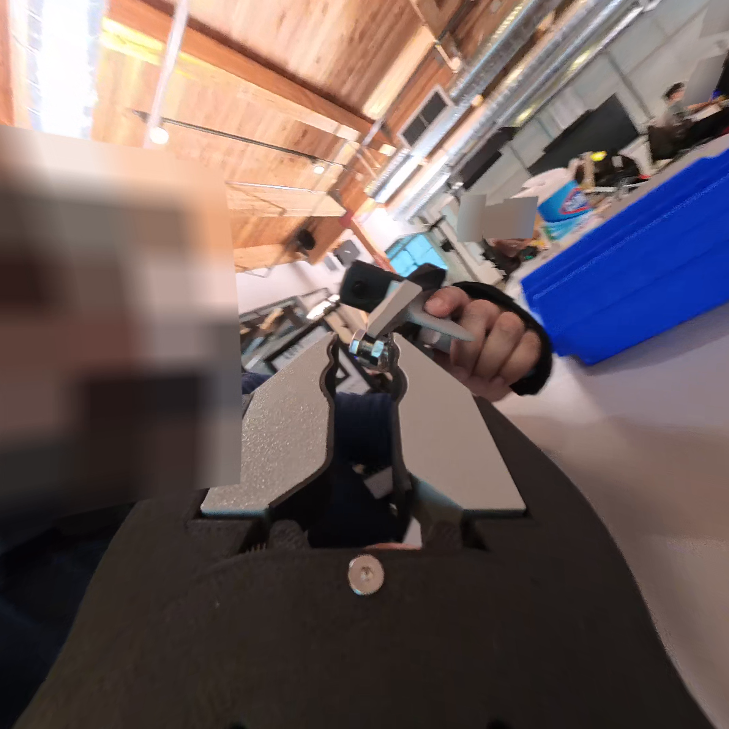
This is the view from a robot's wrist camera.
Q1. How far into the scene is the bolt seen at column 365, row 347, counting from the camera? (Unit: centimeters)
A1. 15.0 cm

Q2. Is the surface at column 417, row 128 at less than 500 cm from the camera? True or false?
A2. True

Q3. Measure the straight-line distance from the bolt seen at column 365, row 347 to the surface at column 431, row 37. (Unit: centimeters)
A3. 504.7 cm

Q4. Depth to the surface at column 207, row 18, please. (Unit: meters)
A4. 2.113 m

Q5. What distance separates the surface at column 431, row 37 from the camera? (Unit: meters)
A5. 3.478 m

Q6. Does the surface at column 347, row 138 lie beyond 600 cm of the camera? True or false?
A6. False

